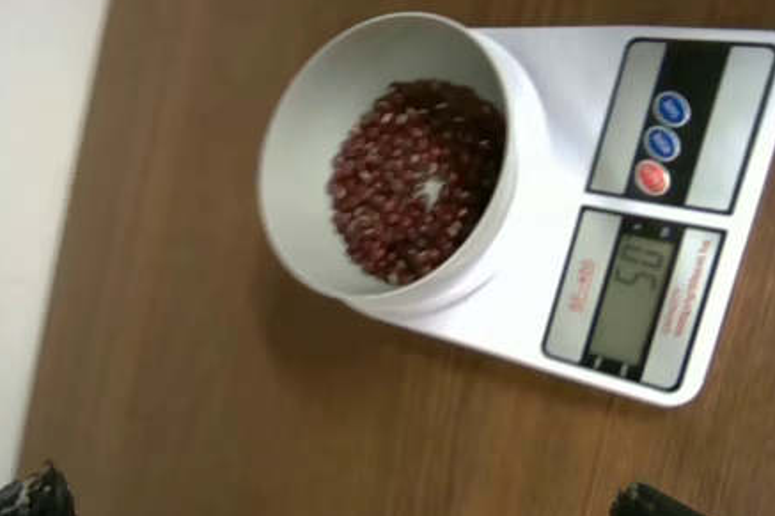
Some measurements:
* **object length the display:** 52 millimetres.
